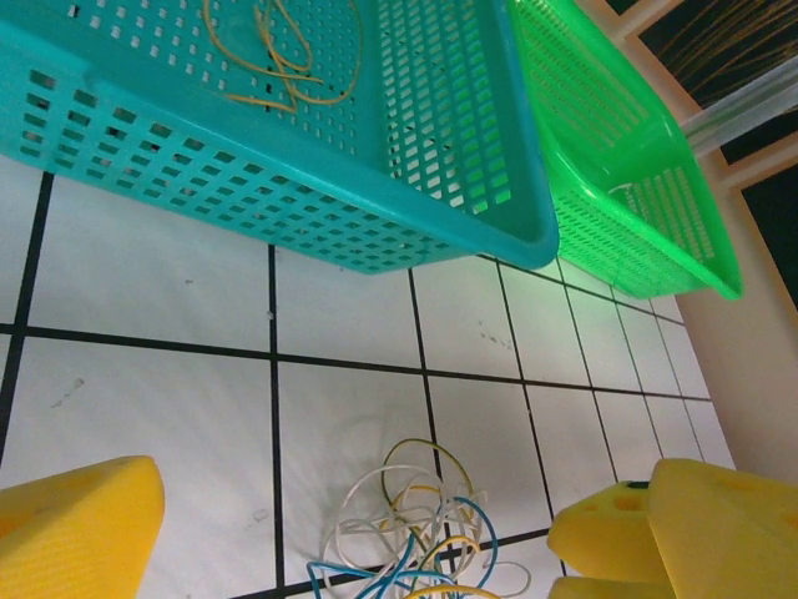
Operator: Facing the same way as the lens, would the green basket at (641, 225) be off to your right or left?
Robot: right
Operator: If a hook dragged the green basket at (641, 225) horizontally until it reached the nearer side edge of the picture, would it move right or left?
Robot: right
